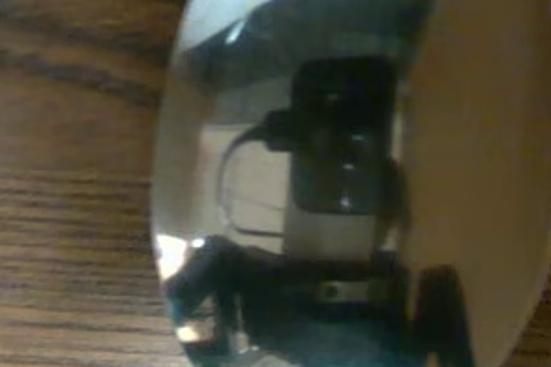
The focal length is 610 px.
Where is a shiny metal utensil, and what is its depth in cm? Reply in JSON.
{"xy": [364, 145], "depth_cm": 5.9}
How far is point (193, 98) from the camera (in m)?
0.06
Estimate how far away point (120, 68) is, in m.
0.07
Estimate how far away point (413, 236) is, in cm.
6.2
